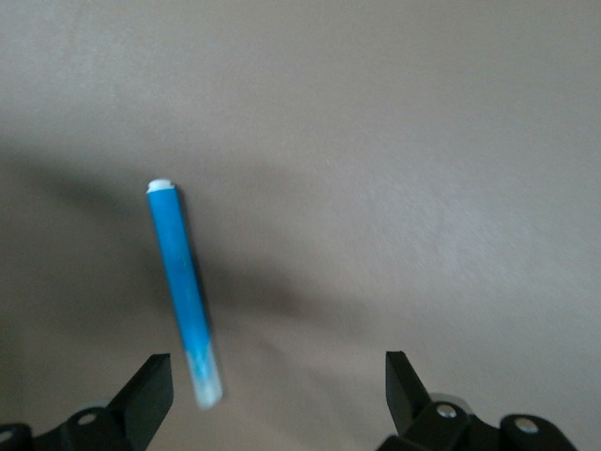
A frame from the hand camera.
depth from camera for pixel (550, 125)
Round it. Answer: 8in.
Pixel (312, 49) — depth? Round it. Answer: 8in.
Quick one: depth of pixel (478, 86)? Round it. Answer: 8in.
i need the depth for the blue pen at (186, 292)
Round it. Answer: 8in.
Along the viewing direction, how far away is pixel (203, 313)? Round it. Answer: 8in.
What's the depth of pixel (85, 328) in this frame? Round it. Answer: 8in.
